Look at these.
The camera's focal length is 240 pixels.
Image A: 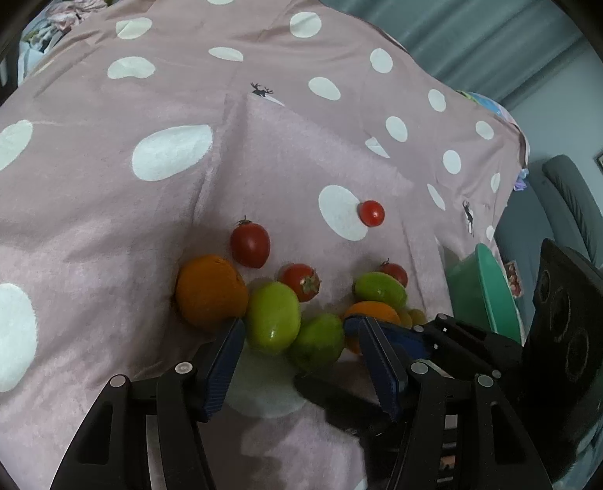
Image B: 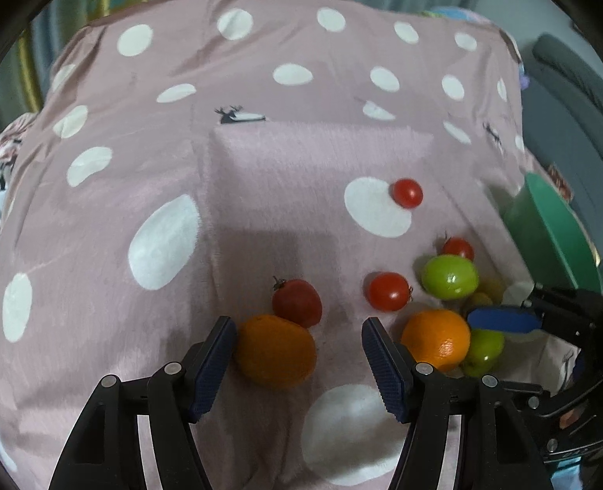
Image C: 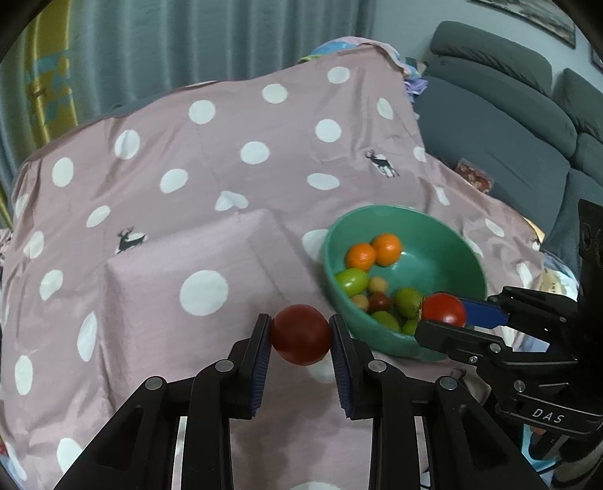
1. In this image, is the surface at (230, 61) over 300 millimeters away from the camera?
yep
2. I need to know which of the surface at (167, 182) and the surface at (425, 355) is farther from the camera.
the surface at (167, 182)
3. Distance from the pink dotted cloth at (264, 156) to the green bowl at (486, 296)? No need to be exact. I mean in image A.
274 millimeters
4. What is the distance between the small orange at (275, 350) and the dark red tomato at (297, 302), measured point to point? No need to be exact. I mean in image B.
33 millimeters
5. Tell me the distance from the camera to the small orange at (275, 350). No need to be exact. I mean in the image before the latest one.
105 millimeters
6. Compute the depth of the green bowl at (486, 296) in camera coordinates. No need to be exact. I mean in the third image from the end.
194 millimeters
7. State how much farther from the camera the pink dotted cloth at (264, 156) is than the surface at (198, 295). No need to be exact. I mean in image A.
119 millimeters
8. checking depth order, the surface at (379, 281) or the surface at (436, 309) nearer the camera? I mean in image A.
the surface at (379, 281)
